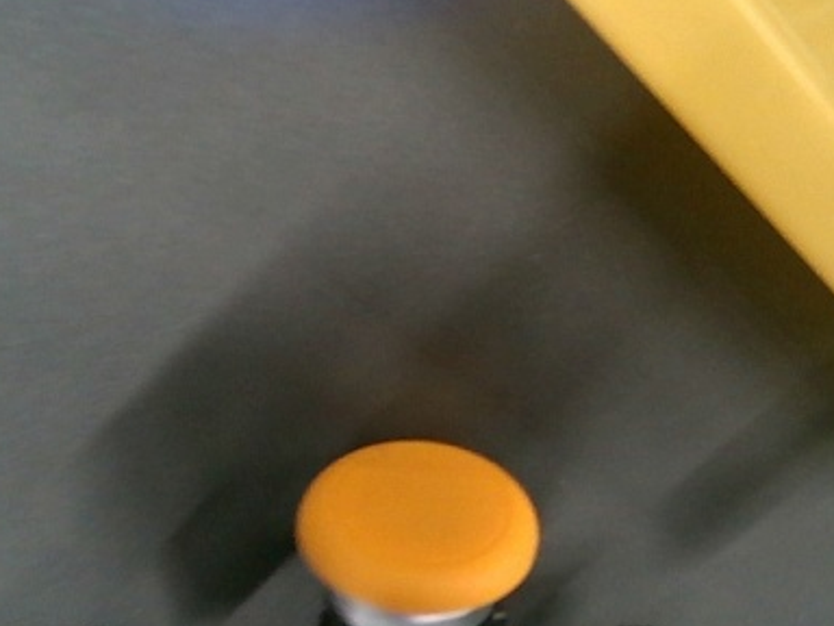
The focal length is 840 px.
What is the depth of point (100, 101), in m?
0.120
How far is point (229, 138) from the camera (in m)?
0.125
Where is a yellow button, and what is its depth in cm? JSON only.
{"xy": [409, 527], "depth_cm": 13.6}
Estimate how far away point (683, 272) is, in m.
0.146
